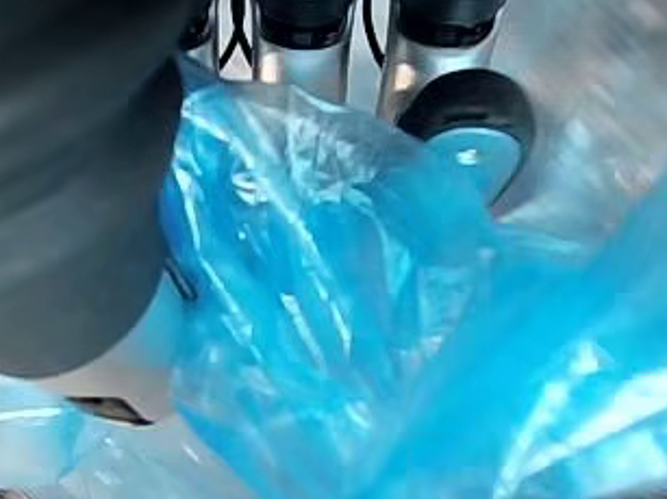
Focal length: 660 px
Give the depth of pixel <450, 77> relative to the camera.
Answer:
Roughly 4.7 in.
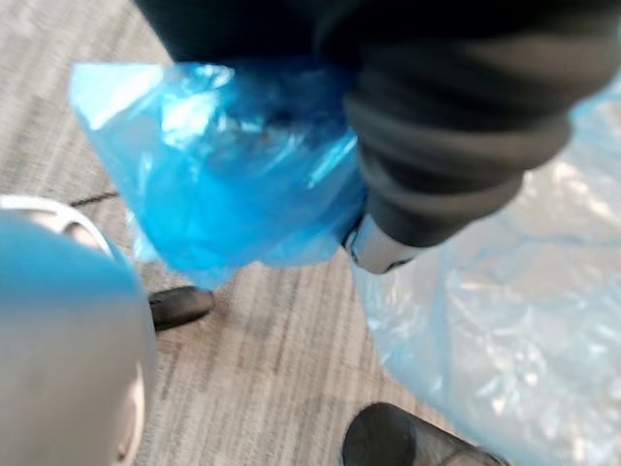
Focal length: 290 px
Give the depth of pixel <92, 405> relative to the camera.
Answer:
Roughly 6.4 in.
